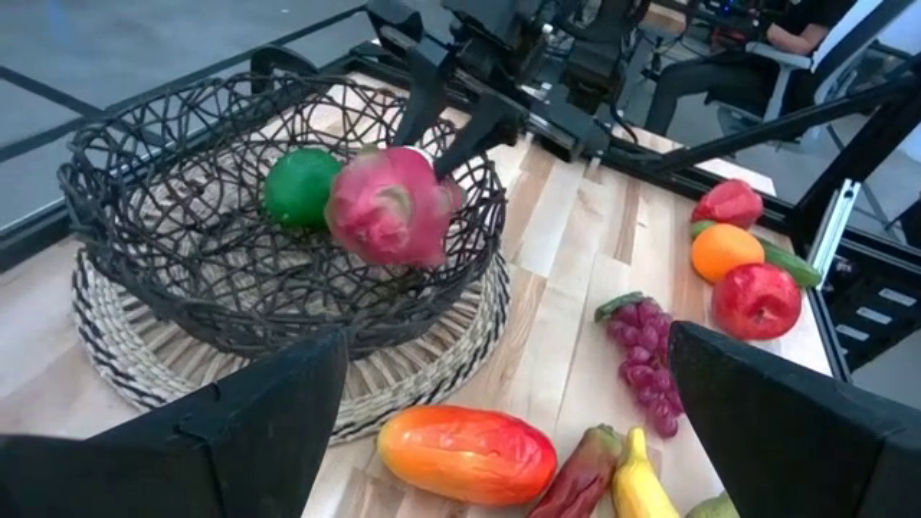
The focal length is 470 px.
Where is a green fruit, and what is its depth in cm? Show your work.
Location: (305, 170)
Edges: (288, 227), (309, 150)
Size in pixels = √((309 - 288)² + (227 - 150)²) = 80 px
True size ≈ 7.3 cm
Depth = focal length · true size / size in pixels = 470 · 7.3 / 80 = 42.9 cm
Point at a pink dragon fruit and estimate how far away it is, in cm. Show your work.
Location: (392, 207)
Edges: (332, 187), (447, 223)
Size in pixels = √((447 - 332)² + (223 - 187)²) = 121 px
True size ≈ 8.1 cm
Depth = focal length · true size / size in pixels = 470 · 8.1 / 121 = 31.5 cm
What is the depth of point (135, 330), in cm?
34.9
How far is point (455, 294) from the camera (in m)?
0.319
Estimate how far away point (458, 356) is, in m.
0.397
